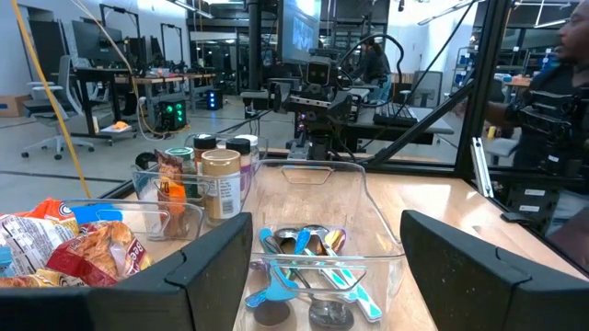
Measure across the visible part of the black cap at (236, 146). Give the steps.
Real span: about 4.2 cm
Edges: (225, 146), (249, 146)
Apparent span = 249 - 225 = 24 px
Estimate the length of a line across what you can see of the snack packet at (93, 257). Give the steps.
Real span: about 5.9 cm
Edges: (64, 272), (134, 237)
Apparent span = sqrt((134 - 64)^2 + (272 - 237)^2) = 78 px
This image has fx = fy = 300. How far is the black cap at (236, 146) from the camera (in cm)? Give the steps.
Distance from the camera = focal length * real span / apparent span = 300 * 4.2 / 24 = 52.5 cm
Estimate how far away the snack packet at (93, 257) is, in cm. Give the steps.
Distance from the camera = focal length * real span / apparent span = 300 * 5.9 / 78 = 22.7 cm
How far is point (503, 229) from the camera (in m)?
0.486
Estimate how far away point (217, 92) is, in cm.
491.2
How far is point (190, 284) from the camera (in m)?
0.060
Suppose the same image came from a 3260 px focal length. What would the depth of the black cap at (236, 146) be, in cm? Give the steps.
Distance from the camera = focal length * real span / apparent span = 3260 * 4.2 / 24 = 570.5 cm
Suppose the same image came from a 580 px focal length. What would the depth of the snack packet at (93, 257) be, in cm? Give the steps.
Distance from the camera = focal length * real span / apparent span = 580 * 5.9 / 78 = 43.9 cm
